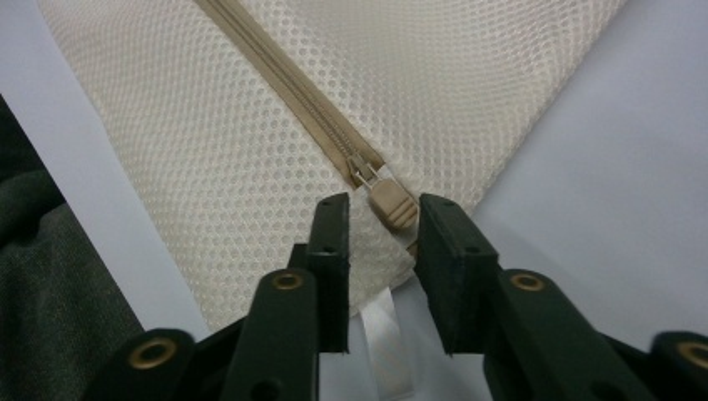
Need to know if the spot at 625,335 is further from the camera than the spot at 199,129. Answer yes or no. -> No
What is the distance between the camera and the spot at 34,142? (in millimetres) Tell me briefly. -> The range from the camera to the spot at 34,142 is 175 millimeters.
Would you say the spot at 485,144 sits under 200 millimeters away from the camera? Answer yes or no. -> Yes
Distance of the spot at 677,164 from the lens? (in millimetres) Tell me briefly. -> The depth of the spot at 677,164 is 128 millimeters.
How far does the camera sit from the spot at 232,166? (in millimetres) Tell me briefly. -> The camera is separated from the spot at 232,166 by 126 millimeters.
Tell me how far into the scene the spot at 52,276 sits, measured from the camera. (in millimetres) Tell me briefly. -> The spot at 52,276 lies at roughly 190 millimeters from the camera.
